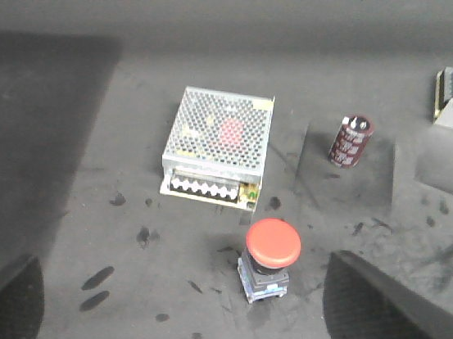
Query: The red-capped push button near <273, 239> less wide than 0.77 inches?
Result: No
